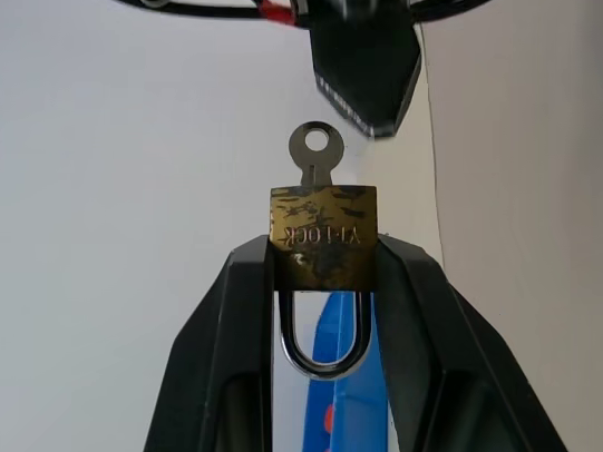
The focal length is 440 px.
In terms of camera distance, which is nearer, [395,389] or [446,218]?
[395,389]

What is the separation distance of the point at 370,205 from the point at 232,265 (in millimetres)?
35

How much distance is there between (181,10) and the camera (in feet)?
0.56

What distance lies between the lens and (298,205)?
0.320ft

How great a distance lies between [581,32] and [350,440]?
38.3 centimetres

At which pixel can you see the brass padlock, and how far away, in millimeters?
(322, 236), 95 millimeters

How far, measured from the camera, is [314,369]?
0.317 feet

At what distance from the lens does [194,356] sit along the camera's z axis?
2.51 inches

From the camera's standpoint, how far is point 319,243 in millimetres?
94

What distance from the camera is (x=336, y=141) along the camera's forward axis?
0.371ft

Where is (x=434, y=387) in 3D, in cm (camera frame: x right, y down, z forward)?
(1.9, 2.3, 6.3)

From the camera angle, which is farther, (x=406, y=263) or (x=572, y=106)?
(x=572, y=106)

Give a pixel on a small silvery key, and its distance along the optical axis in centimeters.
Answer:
[314, 150], 11.2 centimeters

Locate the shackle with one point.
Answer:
[322,349]

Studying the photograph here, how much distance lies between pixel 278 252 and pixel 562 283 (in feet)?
0.66

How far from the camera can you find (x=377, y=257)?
9.3cm

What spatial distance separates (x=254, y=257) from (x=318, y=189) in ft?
0.08

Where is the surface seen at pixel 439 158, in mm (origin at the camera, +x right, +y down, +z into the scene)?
(141, -69, 454)

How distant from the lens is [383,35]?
0.11 meters

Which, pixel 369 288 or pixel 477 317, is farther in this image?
pixel 369 288
